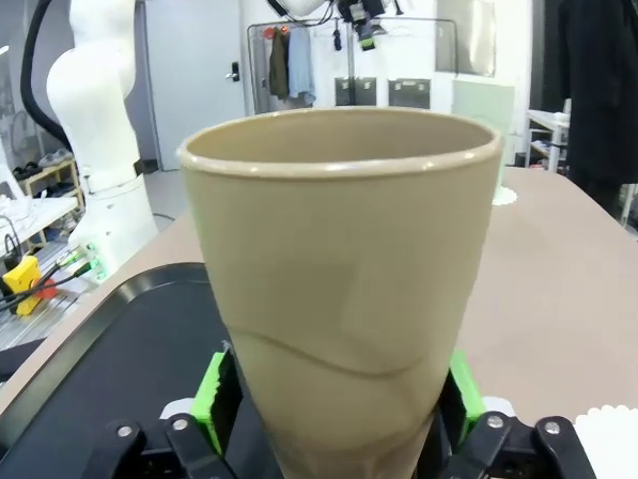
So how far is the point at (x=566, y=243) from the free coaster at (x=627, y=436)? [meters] About 0.265 meters.
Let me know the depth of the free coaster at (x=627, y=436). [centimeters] About 15.3 centimeters.
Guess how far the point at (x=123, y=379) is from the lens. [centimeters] About 22.2 centimeters.
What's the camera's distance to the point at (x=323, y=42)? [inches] About 134.5 inches.
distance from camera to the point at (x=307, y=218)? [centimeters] About 6.5 centimeters.
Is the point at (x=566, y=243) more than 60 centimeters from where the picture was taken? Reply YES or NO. NO.
